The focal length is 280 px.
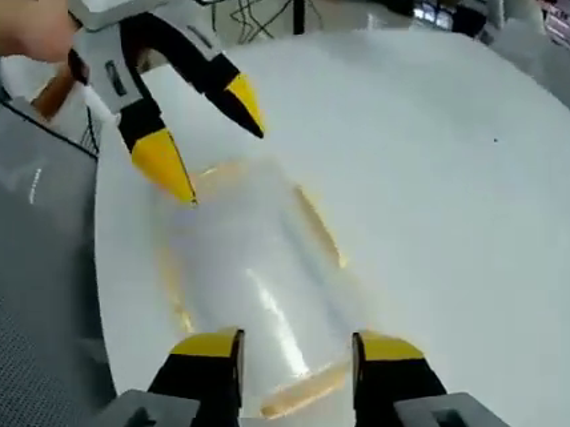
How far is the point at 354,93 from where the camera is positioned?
17.07 inches

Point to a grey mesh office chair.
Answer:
(3, 323)

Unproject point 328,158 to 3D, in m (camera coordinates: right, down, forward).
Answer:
(0.053, -0.067, 0.339)

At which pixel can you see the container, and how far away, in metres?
(249, 265), 0.258 metres

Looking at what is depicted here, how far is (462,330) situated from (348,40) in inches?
26.61

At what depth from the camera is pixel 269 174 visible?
1.062ft

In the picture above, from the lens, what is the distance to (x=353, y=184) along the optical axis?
1.030 ft

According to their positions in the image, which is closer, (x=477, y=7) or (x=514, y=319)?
(x=514, y=319)

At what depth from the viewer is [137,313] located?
0.227 m

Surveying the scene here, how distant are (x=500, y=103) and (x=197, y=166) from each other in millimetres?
638

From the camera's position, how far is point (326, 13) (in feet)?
10.423

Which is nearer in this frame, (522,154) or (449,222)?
(449,222)

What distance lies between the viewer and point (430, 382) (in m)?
0.067

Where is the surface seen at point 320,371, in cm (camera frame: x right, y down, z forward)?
(2.8, 12.7, 19.9)

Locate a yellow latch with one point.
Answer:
[318, 225]

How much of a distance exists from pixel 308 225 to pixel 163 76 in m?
0.464

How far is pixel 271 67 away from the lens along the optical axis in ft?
1.624

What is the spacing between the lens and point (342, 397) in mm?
185

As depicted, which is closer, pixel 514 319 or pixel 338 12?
pixel 514 319

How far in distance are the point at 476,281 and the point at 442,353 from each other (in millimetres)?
88
